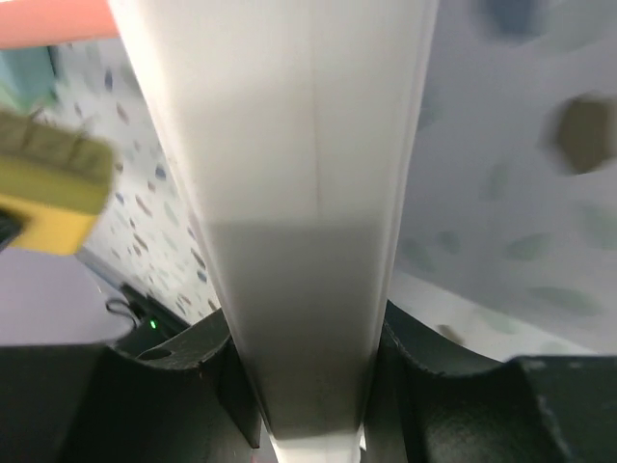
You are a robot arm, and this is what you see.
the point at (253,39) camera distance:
1.7 in.
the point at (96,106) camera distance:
9.4 in.
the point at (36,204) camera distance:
4.7 in.
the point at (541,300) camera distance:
4.7 in.
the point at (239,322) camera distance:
3.0 in.
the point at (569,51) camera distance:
3.0 in.
